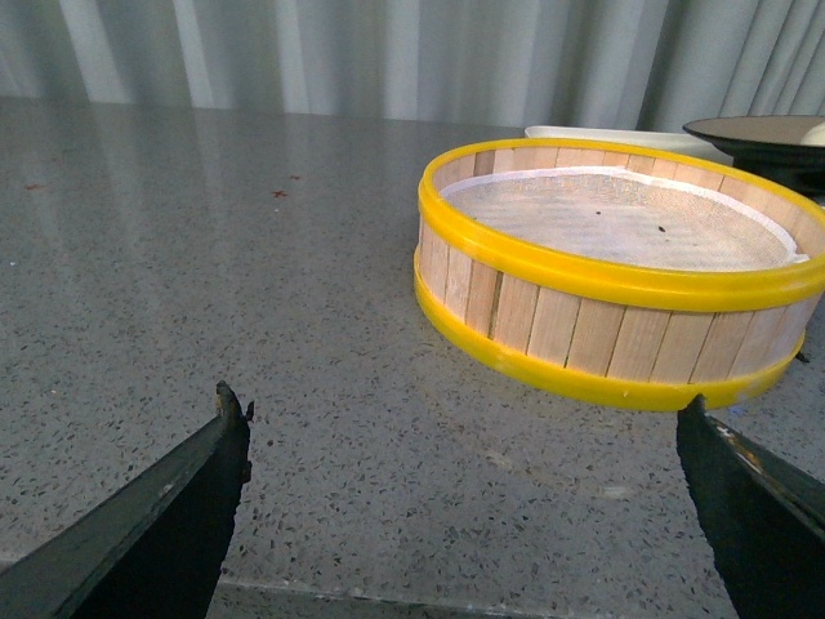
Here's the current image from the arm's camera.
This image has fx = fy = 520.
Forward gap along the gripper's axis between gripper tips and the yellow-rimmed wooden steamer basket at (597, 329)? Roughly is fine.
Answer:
around 10 centimeters
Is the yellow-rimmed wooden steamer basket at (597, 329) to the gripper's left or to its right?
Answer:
right
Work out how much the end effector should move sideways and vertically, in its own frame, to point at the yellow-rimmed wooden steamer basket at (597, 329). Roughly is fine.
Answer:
right: 7 centimeters, down: 4 centimeters
